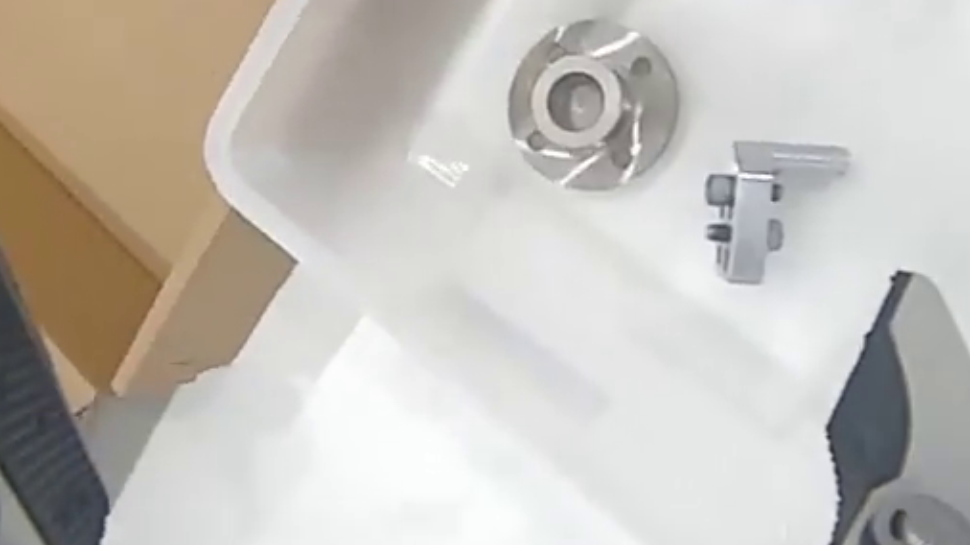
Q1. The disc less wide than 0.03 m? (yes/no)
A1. no

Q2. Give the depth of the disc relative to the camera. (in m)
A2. 0.292 m

